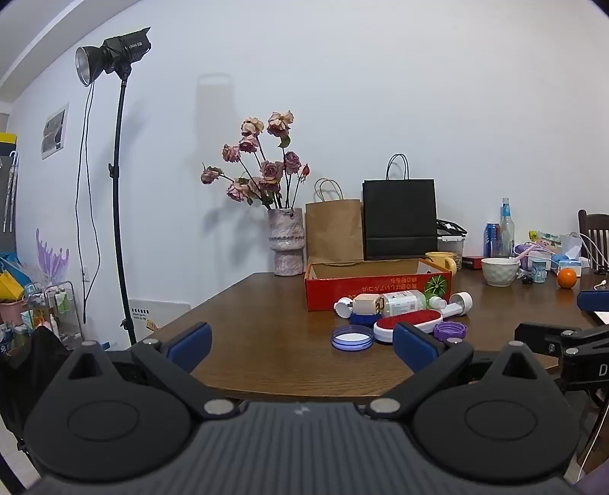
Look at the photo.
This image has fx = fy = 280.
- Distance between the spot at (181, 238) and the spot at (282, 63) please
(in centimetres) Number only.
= 88.7
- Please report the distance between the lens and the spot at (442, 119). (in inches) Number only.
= 36.8
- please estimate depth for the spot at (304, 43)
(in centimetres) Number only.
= 98.3
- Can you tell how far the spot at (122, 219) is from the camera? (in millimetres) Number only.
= 1237
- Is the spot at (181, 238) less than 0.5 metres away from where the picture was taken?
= no
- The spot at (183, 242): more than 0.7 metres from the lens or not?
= yes
